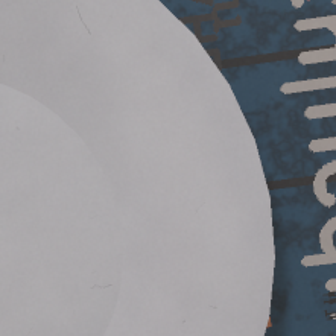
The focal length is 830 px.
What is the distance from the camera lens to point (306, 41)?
9.73 inches

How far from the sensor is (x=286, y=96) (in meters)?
0.246

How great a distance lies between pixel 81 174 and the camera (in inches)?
9.28

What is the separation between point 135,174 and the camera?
0.234 m

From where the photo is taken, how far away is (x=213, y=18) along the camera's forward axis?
245mm

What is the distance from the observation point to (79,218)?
9.26 inches

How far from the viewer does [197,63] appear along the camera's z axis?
226mm

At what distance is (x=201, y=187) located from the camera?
0.229 metres
